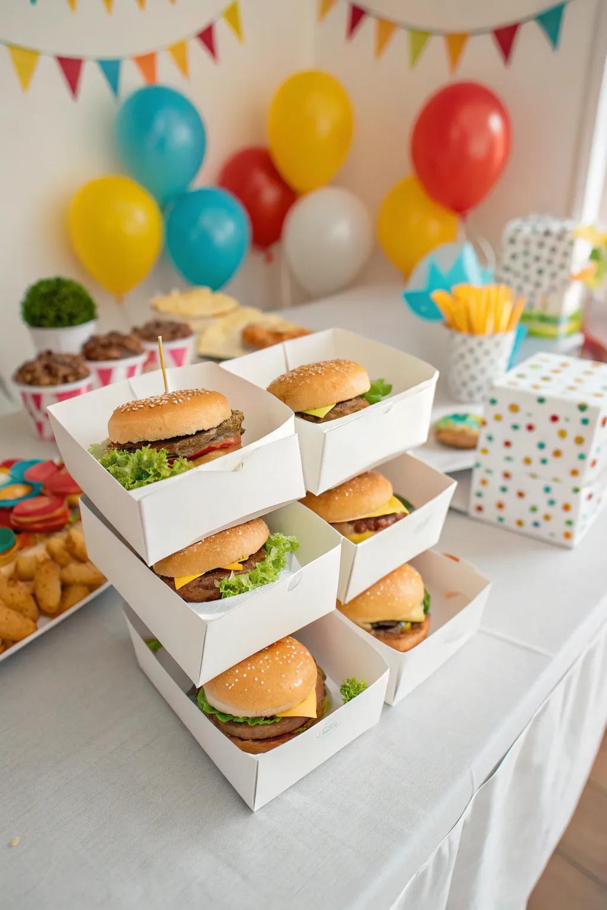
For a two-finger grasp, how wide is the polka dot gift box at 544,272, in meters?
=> Somewhere near 0.15 m.
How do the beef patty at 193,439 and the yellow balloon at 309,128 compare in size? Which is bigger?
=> The yellow balloon wins.
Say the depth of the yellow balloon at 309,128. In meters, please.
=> Maybe 1.82 m.
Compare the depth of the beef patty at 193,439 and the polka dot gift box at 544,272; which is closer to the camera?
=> Going with the beef patty.
